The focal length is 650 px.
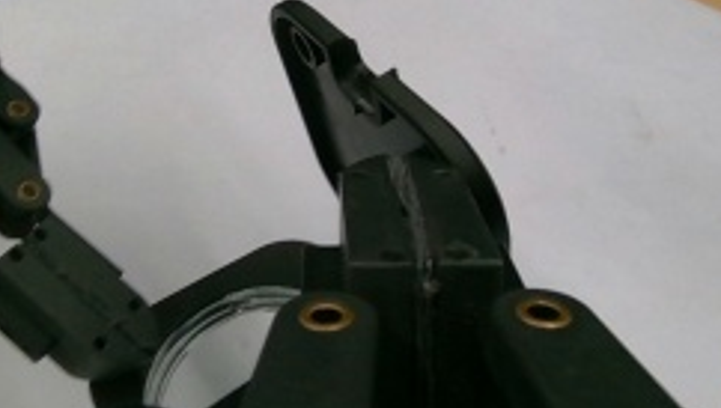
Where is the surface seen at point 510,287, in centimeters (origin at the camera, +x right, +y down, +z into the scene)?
(2.0, 1.1, 8.7)

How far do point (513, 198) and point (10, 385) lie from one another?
0.228 m

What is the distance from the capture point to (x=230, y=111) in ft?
1.154

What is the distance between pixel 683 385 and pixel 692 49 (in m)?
0.213

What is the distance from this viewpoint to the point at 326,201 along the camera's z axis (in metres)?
0.309

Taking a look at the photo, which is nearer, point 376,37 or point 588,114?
point 588,114

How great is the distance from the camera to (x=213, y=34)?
1.307 ft

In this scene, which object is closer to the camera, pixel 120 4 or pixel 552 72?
pixel 552 72

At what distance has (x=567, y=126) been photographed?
0.335 meters

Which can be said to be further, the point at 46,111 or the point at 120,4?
the point at 120,4

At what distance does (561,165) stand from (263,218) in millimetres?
146

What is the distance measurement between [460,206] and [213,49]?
0.329 m

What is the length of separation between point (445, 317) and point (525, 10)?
363 millimetres

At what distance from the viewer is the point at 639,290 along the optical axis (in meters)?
0.272

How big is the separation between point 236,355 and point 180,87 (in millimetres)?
175

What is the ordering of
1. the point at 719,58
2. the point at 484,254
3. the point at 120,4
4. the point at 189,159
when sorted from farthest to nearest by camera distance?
1. the point at 120,4
2. the point at 719,58
3. the point at 189,159
4. the point at 484,254

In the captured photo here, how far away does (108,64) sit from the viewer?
1.254 ft

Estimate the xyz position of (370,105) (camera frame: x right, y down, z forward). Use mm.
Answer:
(2, -22, 145)

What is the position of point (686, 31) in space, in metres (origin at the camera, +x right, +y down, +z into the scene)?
(0.193, -0.103, 0.383)

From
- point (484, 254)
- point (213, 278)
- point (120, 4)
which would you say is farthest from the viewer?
point (120, 4)

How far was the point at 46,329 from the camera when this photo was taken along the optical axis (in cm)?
14.6

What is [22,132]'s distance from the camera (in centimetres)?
16.6

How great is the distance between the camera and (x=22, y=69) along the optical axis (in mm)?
381
